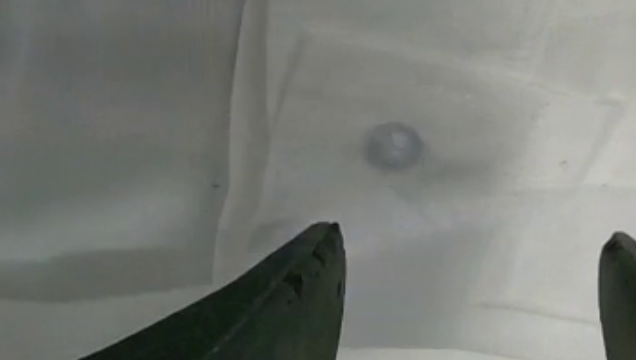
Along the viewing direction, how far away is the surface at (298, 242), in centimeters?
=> The depth is 13.8 centimeters.
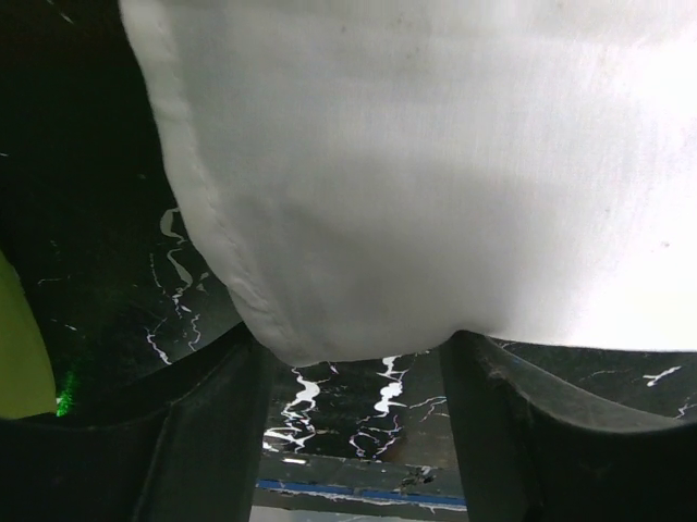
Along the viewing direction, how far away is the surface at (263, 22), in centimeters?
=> The depth is 8.0 centimeters.
